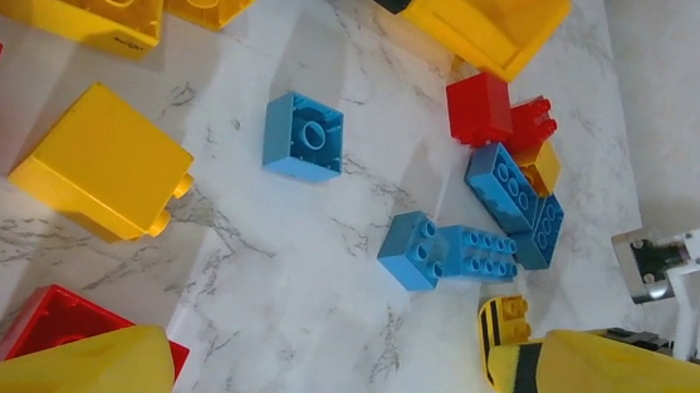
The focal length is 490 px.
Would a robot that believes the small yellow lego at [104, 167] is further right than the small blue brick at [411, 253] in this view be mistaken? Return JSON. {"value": "yes"}
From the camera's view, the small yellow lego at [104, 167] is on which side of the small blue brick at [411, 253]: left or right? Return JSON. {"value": "left"}
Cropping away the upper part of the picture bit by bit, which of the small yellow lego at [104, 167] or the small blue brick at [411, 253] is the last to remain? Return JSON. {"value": "the small blue brick"}
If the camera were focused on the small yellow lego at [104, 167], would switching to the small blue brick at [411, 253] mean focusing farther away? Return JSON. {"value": "yes"}
